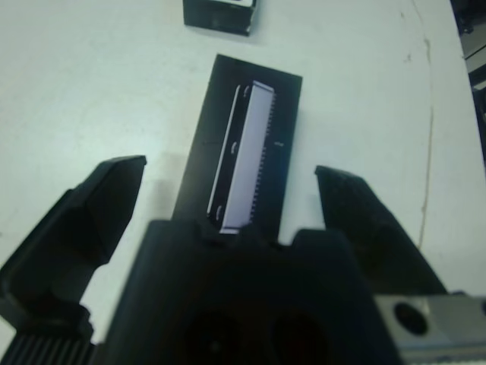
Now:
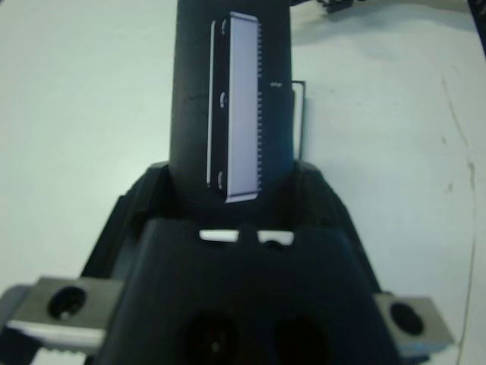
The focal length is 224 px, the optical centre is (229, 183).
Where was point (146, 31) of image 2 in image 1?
out of view
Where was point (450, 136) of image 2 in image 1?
[408, 12]
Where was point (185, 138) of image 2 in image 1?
moved
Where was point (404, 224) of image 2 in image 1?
[366, 88]
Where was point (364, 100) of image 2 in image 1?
out of view
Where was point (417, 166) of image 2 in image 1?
[378, 33]
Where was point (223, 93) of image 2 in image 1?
moved
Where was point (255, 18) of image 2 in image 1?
moved
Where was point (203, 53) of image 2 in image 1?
moved
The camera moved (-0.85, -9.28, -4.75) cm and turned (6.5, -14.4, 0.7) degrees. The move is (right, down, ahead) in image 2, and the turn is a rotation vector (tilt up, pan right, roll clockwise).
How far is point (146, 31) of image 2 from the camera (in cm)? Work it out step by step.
Same point in image 1: out of view, so can't triangulate
Depth ~ 32.6 cm
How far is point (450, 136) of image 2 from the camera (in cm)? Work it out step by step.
Same point in image 1: (408, 12)
Lens distortion: too large to triangulate
Depth ~ 21.7 cm
